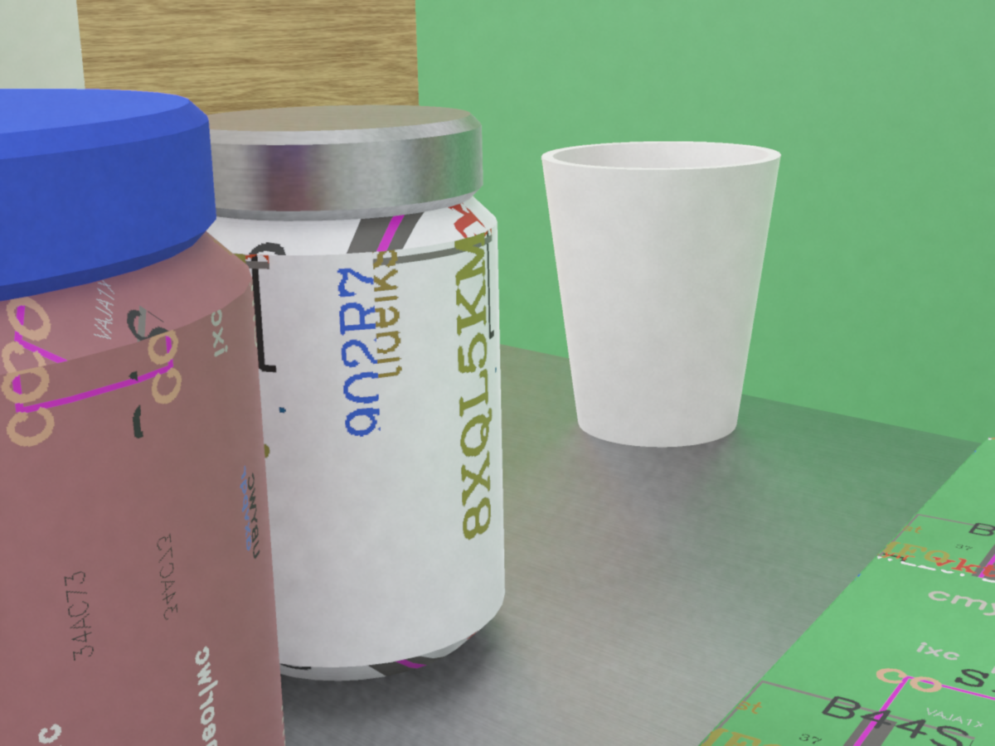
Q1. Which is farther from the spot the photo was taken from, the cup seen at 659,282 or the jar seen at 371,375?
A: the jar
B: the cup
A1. B

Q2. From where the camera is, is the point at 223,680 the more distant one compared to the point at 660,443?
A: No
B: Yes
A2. A

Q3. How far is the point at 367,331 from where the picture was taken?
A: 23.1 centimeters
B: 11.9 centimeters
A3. A

